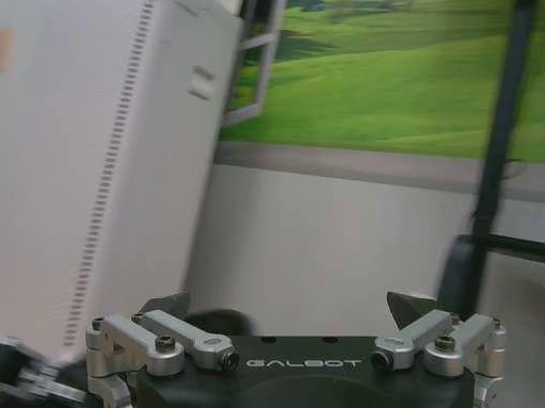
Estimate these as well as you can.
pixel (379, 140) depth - 44.7 in
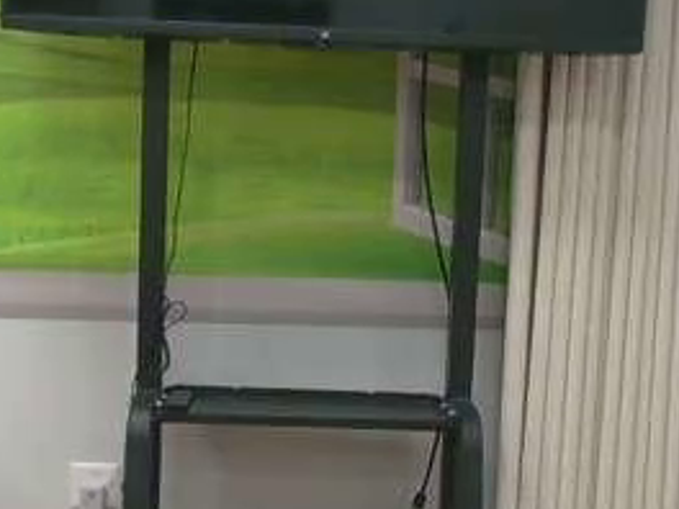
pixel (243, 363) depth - 70.3 in
